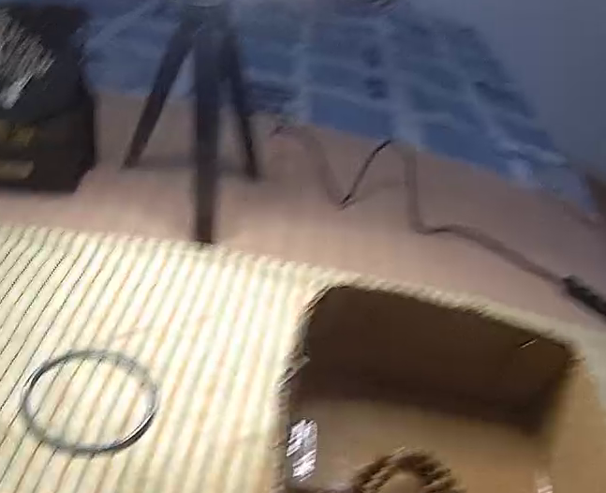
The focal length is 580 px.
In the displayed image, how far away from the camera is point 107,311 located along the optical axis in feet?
1.079

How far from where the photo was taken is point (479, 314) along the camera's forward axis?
0.996ft

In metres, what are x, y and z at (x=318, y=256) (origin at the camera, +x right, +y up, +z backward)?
(0.012, -0.007, -0.426)

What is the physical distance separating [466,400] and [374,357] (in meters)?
0.067

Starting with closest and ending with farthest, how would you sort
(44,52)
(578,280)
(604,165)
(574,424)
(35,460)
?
(35,460)
(574,424)
(44,52)
(578,280)
(604,165)

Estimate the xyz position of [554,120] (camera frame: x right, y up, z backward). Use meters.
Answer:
(0.793, 0.408, -1.646)

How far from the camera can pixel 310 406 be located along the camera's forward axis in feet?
0.980

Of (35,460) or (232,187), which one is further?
(232,187)

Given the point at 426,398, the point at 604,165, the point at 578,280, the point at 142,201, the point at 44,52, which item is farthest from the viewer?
the point at 604,165

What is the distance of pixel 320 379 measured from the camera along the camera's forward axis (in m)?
0.315

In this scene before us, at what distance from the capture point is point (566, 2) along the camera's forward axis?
1.435 meters

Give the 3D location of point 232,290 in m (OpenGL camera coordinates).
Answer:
(-0.045, -0.028, -0.369)

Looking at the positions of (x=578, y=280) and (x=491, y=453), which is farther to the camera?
(x=578, y=280)

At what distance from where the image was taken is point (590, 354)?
40.7 cm

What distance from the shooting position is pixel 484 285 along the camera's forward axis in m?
0.449

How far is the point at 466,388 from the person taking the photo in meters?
0.326

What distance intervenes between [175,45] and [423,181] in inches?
10.92

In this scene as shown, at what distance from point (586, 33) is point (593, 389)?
61.17 inches

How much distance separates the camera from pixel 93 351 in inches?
11.90

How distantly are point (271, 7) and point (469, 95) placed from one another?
0.440 meters

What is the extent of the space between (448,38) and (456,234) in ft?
3.038

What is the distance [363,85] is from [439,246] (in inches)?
16.12

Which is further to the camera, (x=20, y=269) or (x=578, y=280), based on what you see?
(x=578, y=280)
